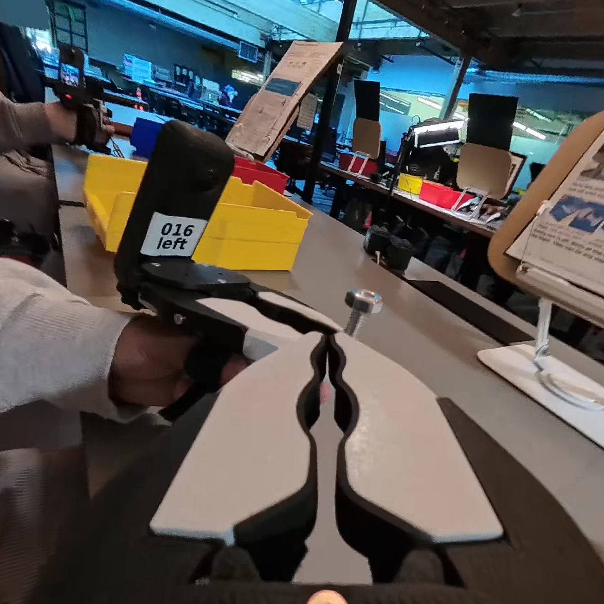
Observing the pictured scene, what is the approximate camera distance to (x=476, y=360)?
20.07 inches

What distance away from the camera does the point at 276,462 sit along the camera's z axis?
74 millimetres

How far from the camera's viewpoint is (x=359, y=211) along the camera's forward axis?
11.299ft

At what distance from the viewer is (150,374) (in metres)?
0.236

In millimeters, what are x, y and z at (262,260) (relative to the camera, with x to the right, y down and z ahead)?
(-61, -61, 627)

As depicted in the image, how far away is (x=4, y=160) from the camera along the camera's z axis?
100.5 centimetres

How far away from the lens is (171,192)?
0.785 ft

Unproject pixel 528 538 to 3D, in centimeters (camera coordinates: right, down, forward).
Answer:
(3.9, 4.1, 5.6)

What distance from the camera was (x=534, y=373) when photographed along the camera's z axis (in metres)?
0.502

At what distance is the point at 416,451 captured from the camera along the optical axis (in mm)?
75

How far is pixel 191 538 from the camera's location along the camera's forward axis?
0.196 feet

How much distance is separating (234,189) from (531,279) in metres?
0.544

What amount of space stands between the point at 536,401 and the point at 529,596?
479 millimetres

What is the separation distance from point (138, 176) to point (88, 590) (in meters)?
0.702

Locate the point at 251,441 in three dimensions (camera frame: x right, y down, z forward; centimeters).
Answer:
(-1.1, 3.1, 8.0)
